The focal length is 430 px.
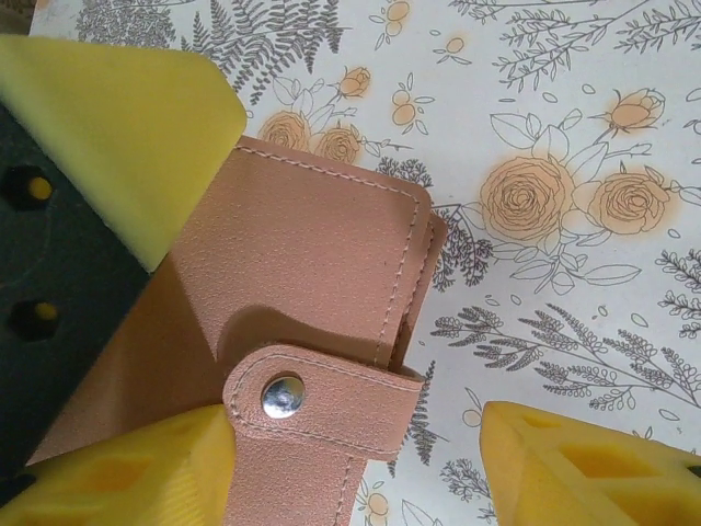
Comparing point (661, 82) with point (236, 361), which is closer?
point (236, 361)

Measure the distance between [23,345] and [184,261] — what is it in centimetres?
2.8

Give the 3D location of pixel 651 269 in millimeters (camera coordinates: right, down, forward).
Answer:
(120, 3, 171)

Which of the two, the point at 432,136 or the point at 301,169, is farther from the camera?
the point at 432,136

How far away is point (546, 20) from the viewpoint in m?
0.199

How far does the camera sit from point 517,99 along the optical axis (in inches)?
7.93

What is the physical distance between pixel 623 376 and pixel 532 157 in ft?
0.332

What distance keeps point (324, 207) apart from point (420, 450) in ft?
0.535

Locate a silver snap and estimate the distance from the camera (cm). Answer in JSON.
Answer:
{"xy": [282, 395], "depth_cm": 8.3}

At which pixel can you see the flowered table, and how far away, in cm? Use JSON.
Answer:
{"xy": [570, 130], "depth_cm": 19.0}

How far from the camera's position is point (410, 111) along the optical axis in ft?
0.743

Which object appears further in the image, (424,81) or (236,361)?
(424,81)

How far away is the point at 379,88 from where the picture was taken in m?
0.236

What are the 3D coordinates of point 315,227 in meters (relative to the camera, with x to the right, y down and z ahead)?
(-0.007, -0.007, 0.083)

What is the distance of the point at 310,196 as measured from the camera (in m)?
0.083

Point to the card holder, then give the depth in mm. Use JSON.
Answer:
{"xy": [295, 258], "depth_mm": 83}

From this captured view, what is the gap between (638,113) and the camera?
17.8 cm

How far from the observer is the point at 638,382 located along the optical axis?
16.9 cm

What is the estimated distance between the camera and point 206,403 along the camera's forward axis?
8.5 centimetres

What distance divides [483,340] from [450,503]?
0.077 m
